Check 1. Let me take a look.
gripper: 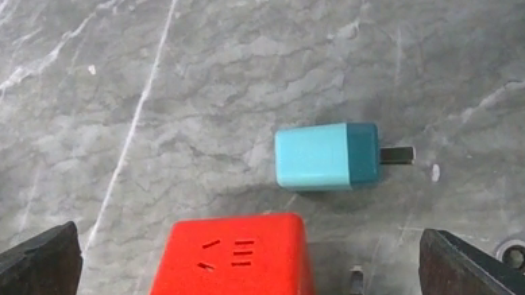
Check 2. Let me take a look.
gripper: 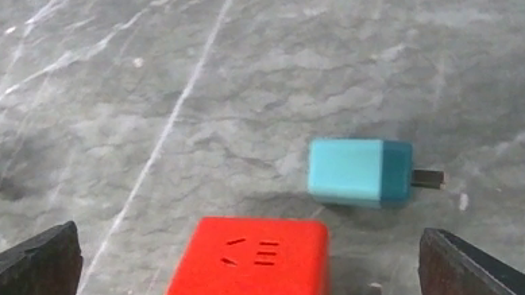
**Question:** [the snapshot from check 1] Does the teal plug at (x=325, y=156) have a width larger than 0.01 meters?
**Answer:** Yep

